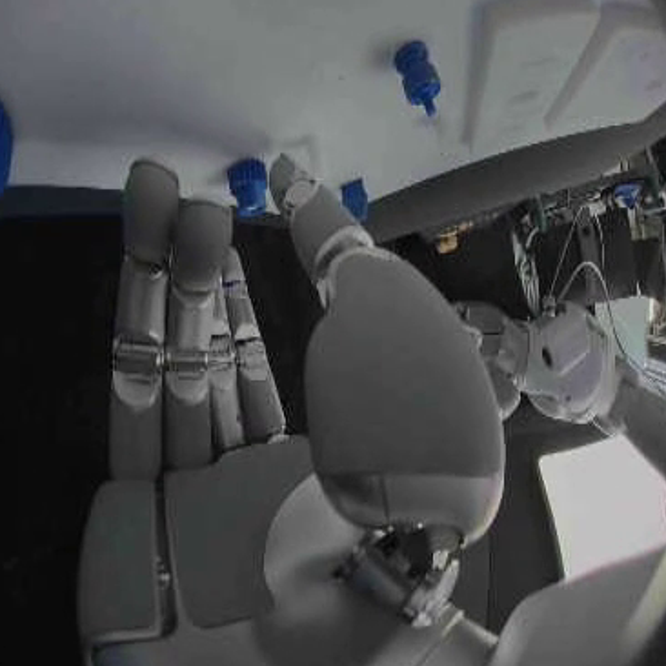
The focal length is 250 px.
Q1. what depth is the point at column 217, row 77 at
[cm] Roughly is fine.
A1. 5 centimeters

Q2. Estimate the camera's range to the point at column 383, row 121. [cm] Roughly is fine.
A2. 11 centimeters

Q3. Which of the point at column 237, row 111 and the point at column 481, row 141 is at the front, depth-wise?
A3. The point at column 237, row 111

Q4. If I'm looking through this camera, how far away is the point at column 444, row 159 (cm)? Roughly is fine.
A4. 17 centimeters

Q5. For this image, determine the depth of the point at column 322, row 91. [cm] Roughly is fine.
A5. 8 centimeters

